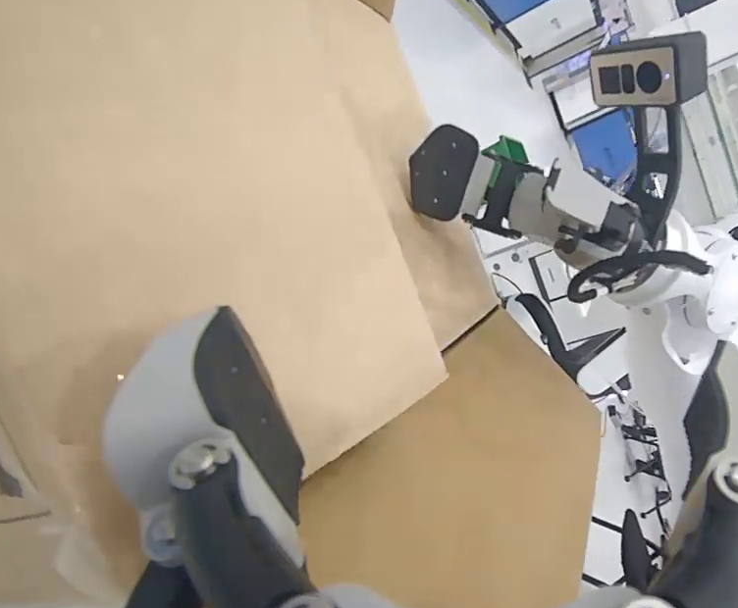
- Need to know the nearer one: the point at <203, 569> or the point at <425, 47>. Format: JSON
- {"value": "point at <203, 569>"}
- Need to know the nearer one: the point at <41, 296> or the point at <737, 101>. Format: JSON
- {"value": "point at <41, 296>"}
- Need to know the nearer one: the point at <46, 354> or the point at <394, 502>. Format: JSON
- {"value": "point at <46, 354>"}
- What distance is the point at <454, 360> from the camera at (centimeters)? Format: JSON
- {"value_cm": 26.9}
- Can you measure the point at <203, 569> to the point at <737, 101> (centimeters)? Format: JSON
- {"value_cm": 717.3}
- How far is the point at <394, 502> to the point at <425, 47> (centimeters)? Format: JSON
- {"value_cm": 325.1}
